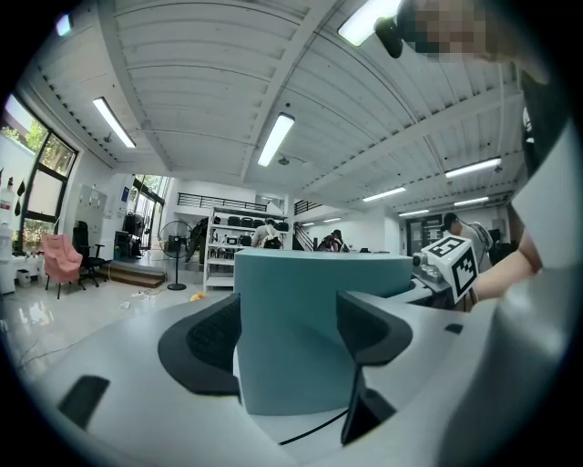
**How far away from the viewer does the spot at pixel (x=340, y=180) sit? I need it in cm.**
336.2 centimeters

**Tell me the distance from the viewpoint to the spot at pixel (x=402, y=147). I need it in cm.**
184.1 centimeters

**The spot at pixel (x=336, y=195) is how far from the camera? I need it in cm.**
441.2 centimeters

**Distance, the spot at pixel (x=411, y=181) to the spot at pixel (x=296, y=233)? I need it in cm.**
511.5 centimeters

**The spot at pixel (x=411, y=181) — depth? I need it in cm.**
280.3 centimeters

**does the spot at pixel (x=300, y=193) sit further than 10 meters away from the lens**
nope

